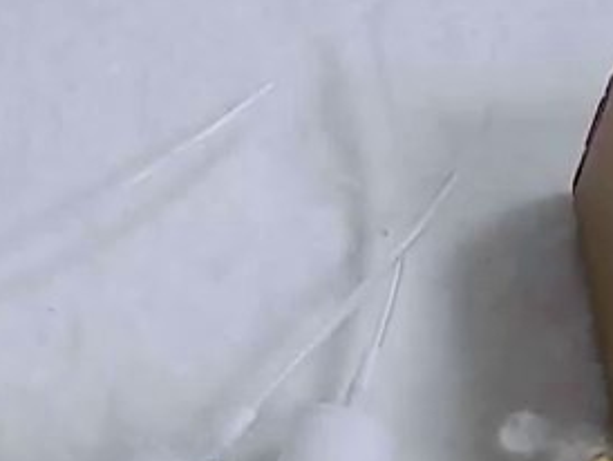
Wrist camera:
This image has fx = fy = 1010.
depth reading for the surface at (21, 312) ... 22 centimetres
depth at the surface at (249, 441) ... 21 centimetres
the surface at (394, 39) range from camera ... 26 centimetres
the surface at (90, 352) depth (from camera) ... 22 centimetres
